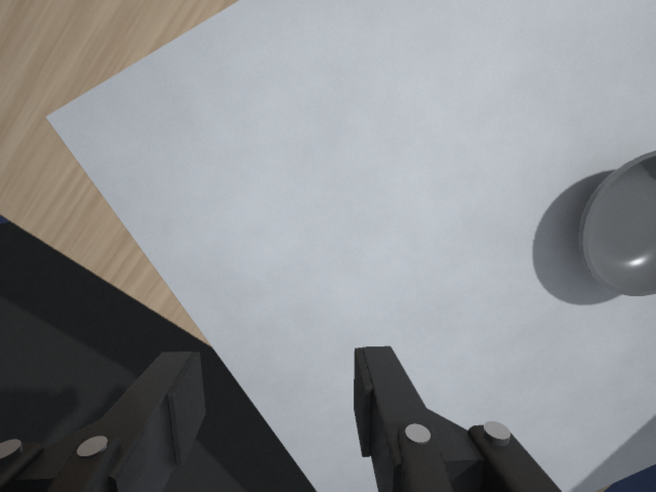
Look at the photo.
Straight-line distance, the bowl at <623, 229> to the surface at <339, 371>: 21.4 centimetres.
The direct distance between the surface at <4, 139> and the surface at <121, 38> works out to 8.9 centimetres.
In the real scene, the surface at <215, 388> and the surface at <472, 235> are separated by 53.8 centimetres, point to point.
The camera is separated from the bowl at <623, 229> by 22.9 centimetres.
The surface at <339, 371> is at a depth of 24.8 centimetres.
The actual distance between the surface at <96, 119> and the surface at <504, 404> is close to 33.7 centimetres.
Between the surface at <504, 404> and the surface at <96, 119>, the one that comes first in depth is the surface at <96, 119>.
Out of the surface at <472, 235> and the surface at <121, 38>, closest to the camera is the surface at <121, 38>.
